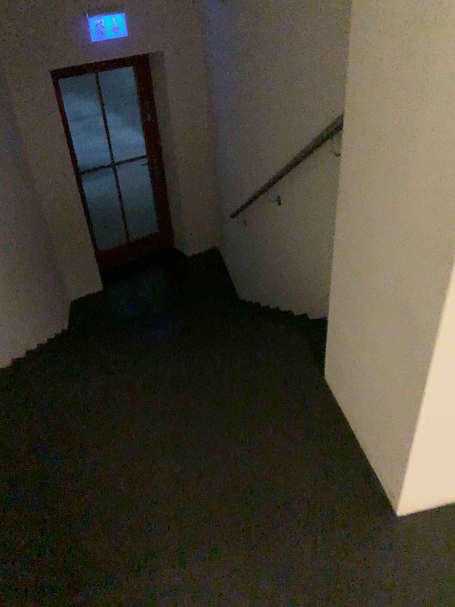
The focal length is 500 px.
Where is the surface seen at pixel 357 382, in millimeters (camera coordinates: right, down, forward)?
(405, 261, 1555)

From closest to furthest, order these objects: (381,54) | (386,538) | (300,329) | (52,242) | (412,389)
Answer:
1. (381,54)
2. (412,389)
3. (386,538)
4. (300,329)
5. (52,242)

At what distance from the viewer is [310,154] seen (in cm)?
231

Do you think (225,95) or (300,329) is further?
(225,95)

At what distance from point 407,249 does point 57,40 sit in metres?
3.84

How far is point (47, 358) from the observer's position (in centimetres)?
254

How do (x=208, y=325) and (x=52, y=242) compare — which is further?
(x=52, y=242)

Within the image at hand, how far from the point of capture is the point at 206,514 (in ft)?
4.82

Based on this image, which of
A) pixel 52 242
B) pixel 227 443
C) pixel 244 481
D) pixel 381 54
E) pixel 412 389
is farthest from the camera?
pixel 52 242

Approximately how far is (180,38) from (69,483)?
13.5 ft

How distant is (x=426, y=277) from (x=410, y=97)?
1.19 ft

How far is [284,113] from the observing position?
2553 millimetres

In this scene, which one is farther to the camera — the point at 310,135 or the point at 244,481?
the point at 310,135

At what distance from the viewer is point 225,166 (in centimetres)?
423

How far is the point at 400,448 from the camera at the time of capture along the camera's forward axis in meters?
1.35

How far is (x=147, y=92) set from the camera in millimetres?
4629

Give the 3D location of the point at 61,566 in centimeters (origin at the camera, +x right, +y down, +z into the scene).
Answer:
(-45, 73, 137)

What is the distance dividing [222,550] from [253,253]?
260 cm

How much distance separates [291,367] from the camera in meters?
1.96

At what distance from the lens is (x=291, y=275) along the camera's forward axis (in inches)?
117

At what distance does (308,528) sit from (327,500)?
11cm

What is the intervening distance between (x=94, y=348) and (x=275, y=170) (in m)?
1.42

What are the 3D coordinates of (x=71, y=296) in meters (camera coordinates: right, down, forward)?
(-1.50, -0.01, 4.86)
